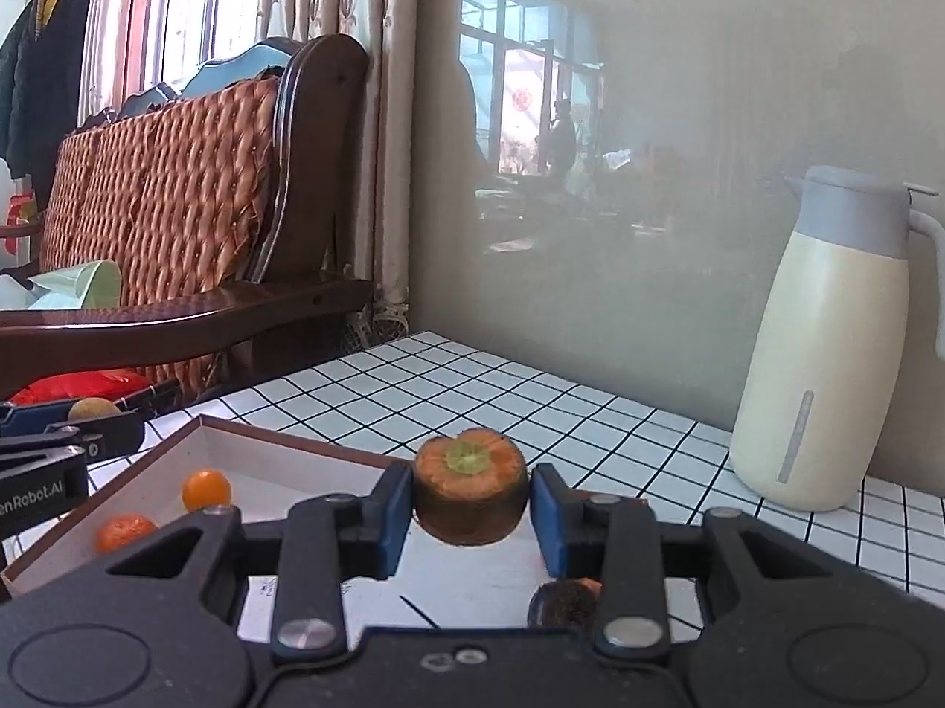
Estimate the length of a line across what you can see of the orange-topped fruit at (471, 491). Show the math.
Actual size ~ 3.1 cm
Edges: (470, 429), (473, 545)
Size in pixels = sqrt((473 - 470)**2 + (545 - 429)**2) = 116 px
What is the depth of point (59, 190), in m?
1.424
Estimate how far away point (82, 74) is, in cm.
151.5
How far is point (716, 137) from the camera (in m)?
0.499
